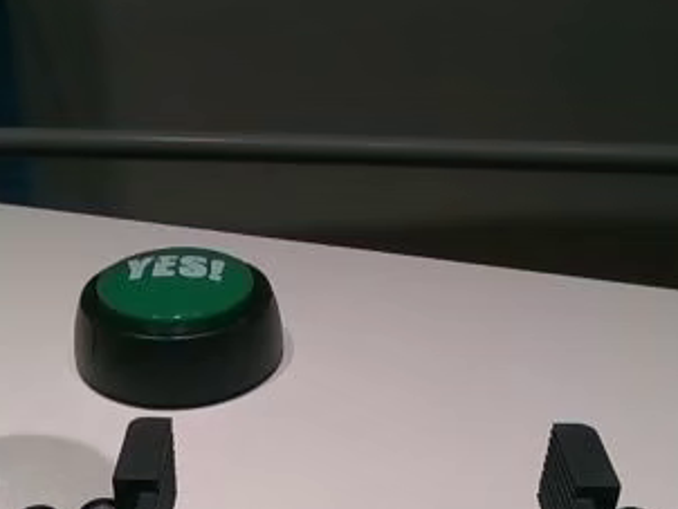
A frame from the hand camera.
How far is it from point 600,84 over to point 447,61?
(A) 2.9 inches
(B) 1.4 inches
(C) 5.8 inches
Answer:
C
What's the distance to point 582,324 from the camera position?
(A) 4.0 inches
(B) 6.5 inches
(C) 10.4 inches
(D) 16.8 inches
Answer:
D
Give the depth of point 158,41 relative to the camera.
(A) 142.1 inches
(B) 36.7 inches
(C) 72.2 inches
(D) 18.6 inches
Answer:
B
Does the camera see point 504,438 from a shorter distance than point 37,12?
(A) No
(B) Yes
Answer:
B
Please compare point 447,61 and point 313,332 and say which is nearer to the camera.
(A) point 447,61
(B) point 313,332
Answer:
B
Compute the depth of point 600,84 in camera coordinates.
(A) 112.5 inches
(B) 51.2 inches
(C) 34.5 inches
(D) 75.9 inches
Answer:
C
